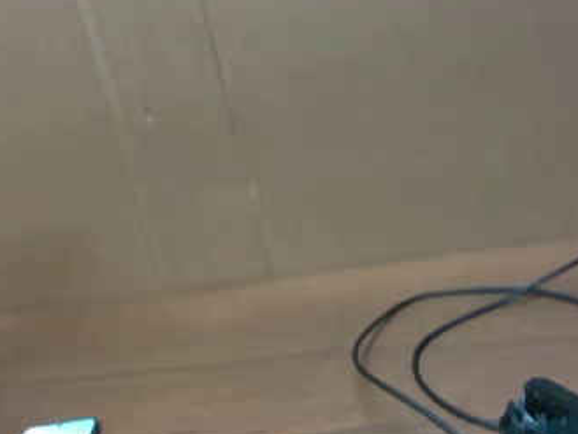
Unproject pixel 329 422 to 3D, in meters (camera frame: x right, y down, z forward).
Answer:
(0.030, 0.156, 0.444)

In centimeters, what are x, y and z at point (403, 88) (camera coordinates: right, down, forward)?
(11.5, -13.2, 59.0)

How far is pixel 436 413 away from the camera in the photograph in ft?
1.408

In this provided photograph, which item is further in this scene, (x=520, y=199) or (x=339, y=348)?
(x=520, y=199)

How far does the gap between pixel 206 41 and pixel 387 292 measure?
326 mm

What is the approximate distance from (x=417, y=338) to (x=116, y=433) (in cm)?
27.5

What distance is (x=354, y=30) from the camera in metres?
0.575

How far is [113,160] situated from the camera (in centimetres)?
67.0

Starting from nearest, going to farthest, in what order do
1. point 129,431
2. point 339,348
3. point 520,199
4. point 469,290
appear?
point 129,431, point 339,348, point 469,290, point 520,199

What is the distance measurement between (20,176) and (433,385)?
1.788 feet

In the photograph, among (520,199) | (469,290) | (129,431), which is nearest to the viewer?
(129,431)

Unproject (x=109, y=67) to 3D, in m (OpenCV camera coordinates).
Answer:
(-0.205, -0.170, 0.629)

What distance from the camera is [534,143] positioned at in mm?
592

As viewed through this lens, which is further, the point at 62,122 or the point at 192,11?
the point at 62,122

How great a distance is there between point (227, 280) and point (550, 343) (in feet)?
1.206

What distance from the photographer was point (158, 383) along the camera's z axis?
0.540m

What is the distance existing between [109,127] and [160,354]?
26.8cm

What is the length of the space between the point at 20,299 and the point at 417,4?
0.631 m

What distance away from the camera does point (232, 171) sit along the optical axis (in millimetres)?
652

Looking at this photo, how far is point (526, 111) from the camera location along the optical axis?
0.581 meters

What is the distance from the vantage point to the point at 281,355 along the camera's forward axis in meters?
0.538

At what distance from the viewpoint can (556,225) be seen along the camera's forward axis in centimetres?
61.9

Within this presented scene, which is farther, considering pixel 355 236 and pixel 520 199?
pixel 355 236
